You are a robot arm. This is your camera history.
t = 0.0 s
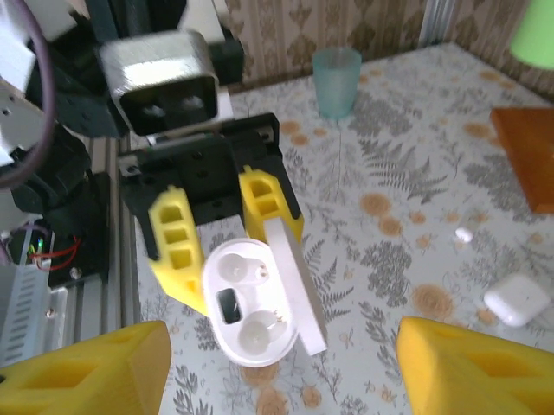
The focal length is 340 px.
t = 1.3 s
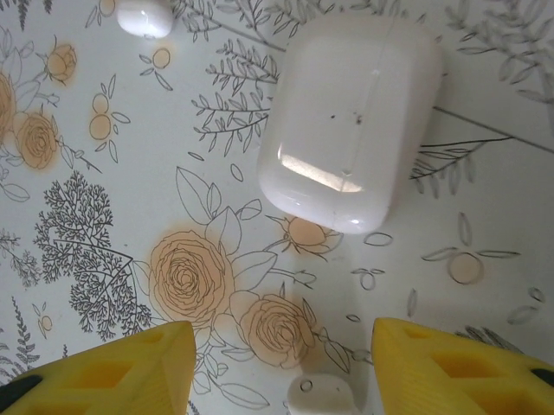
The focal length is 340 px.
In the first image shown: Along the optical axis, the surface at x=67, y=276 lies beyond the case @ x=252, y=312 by 258 mm.
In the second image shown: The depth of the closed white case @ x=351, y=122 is 87 mm.
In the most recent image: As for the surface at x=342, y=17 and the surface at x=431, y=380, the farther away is the surface at x=342, y=17.
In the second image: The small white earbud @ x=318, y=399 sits 103 mm from the camera.
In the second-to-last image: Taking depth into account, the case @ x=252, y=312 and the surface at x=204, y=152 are 92 mm apart.
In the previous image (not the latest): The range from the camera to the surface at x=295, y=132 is 576 mm.
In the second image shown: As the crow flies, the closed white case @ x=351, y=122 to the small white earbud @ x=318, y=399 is 83 mm.
